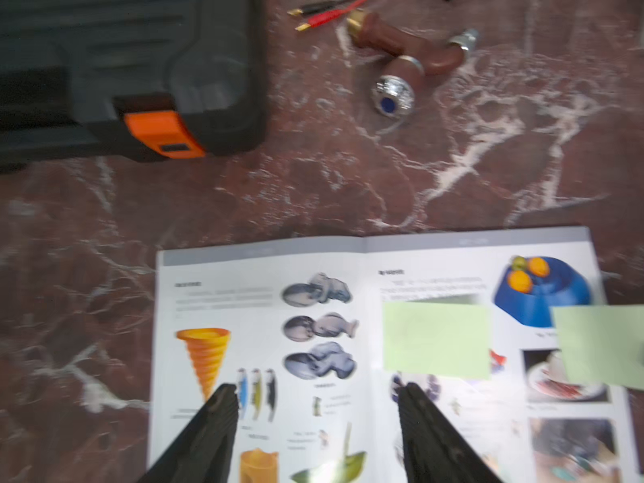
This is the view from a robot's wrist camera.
Input: If the booklet at (270, 310) were turned to face the pale green sticky note at (434, 336), would it be facing to the right or left in the photo? Return JSON.
Output: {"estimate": "right"}
Input: Which side of the pale green sticky note at (434, 336) is the booklet at (270, 310) on, left or right? Return JSON.
Output: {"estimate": "left"}
